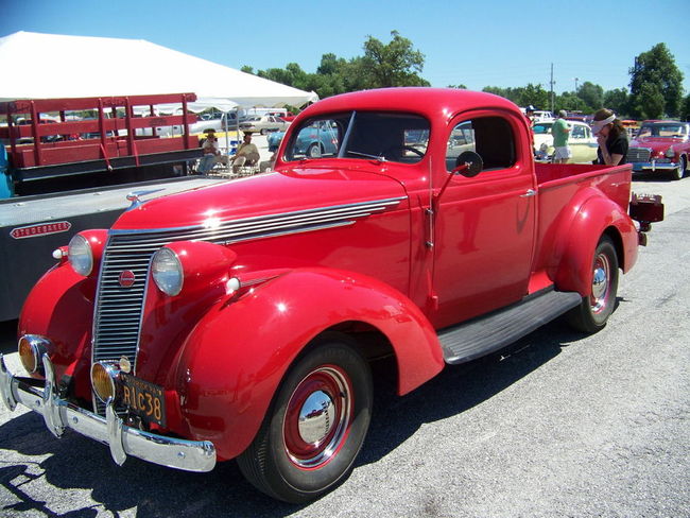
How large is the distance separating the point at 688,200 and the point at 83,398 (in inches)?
506

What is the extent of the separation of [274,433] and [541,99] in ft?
193

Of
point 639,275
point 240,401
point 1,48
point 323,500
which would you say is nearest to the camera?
point 240,401

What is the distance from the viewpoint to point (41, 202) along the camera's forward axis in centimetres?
592

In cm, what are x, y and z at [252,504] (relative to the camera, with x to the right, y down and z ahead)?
(-44, 117, 288)

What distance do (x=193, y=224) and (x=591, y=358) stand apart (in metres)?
3.22

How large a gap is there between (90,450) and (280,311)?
1648 mm

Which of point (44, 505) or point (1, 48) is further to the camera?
point (1, 48)

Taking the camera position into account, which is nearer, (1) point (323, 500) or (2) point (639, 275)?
(1) point (323, 500)

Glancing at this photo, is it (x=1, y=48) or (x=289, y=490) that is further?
(x=1, y=48)

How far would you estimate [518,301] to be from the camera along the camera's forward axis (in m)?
4.53

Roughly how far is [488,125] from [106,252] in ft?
9.11

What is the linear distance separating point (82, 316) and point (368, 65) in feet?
183

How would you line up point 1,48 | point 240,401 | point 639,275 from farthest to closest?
1. point 1,48
2. point 639,275
3. point 240,401

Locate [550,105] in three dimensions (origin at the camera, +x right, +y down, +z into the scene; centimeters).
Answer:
(2355, -1759, 6931)

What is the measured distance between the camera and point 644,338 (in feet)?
16.1

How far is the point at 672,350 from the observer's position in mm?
4629

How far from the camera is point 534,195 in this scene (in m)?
4.40

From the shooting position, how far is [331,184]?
11.4ft

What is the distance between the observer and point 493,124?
14.4 feet

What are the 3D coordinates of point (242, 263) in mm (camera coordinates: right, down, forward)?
(-508, 24, 3000)

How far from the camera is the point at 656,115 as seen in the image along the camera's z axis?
46.4m

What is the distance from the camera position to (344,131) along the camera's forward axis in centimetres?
411
